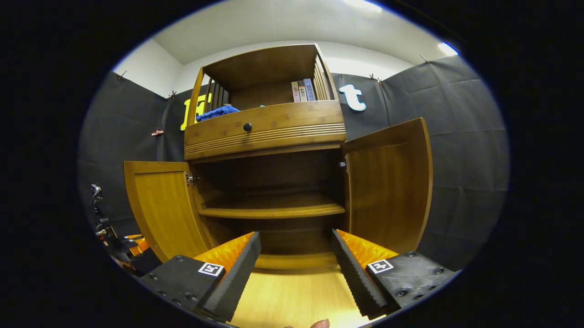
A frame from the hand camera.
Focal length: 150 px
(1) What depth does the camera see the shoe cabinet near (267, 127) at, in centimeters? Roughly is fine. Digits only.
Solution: 42
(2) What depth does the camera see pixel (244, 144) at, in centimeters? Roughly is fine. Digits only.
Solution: 42
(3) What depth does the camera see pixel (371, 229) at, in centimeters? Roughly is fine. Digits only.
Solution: 27
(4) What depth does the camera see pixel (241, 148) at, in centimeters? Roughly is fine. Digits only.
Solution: 42
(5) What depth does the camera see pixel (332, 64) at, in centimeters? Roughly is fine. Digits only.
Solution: 95
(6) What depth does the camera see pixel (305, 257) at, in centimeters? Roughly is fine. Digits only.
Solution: 53
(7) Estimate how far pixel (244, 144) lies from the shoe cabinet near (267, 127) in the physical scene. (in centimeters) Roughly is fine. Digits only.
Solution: 9
